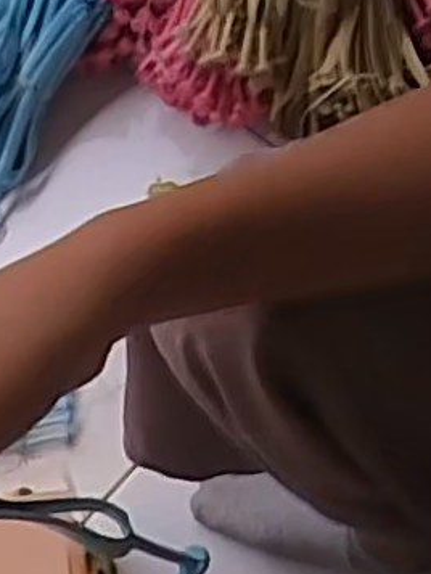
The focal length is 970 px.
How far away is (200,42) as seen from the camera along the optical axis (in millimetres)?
743

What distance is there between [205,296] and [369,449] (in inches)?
5.28

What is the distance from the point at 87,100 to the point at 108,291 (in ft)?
1.93

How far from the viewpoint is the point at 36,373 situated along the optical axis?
264mm

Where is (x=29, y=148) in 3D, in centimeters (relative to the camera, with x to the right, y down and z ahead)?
(-15.3, -11.5, 81.9)

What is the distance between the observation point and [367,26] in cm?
74.3

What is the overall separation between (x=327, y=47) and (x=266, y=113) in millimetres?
70

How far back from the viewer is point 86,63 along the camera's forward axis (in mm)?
830

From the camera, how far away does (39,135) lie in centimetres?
82.0

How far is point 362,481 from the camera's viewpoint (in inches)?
16.23

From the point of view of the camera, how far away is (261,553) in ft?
2.25

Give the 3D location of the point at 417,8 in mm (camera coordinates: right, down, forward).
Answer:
(156, -215, 743)

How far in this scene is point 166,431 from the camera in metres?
0.56

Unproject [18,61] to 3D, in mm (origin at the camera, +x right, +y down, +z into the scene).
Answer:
(-159, -183, 804)

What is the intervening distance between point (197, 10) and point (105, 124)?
22.8 cm

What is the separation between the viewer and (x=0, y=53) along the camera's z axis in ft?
2.64
